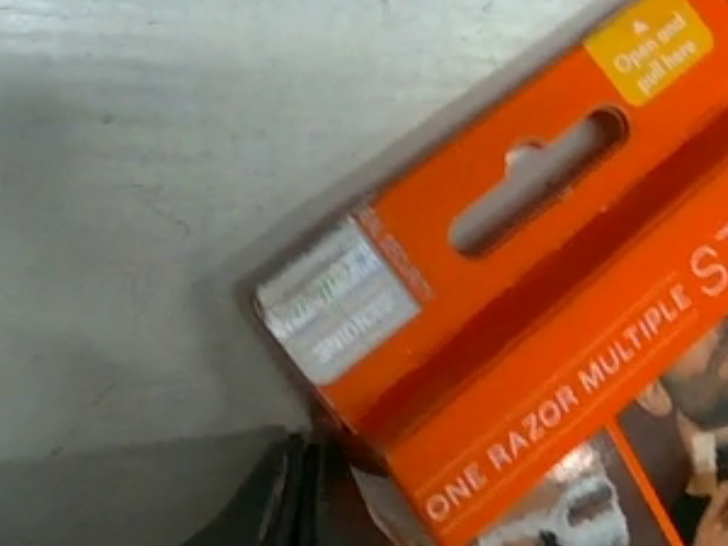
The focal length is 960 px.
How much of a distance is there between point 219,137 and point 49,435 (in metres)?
0.050

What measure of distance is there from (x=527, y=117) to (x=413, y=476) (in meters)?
0.058

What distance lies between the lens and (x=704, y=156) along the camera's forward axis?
14.9 cm

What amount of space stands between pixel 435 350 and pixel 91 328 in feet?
0.164

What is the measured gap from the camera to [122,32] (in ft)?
0.444

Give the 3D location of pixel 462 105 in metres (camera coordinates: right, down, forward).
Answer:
(0.016, -0.027, 0.157)

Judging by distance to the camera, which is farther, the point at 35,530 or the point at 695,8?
the point at 695,8

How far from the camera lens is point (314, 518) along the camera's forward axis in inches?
4.17

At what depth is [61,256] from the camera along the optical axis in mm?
135

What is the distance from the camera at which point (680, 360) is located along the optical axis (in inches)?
5.72

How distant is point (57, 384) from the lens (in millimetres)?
137

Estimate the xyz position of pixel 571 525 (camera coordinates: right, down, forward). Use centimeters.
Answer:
(3.1, 3.8, 14.0)

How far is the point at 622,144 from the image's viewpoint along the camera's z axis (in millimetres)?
151

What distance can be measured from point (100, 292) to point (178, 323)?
0.012 meters

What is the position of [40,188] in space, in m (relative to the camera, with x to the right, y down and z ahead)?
(-0.045, -0.012, 0.133)

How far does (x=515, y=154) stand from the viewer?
154 millimetres

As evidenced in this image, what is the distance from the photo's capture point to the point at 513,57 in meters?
0.160

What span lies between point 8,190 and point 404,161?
60mm

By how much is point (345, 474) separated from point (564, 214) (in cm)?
5.3
